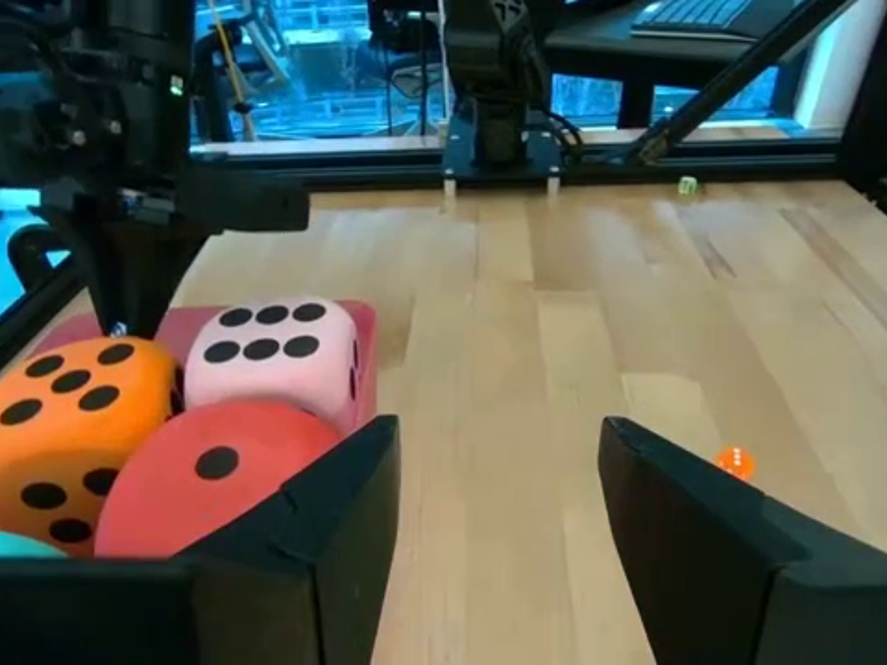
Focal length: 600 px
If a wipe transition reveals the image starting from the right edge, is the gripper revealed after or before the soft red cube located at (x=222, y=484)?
before
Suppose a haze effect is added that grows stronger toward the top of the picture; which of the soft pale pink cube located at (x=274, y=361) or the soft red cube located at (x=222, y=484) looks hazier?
the soft pale pink cube
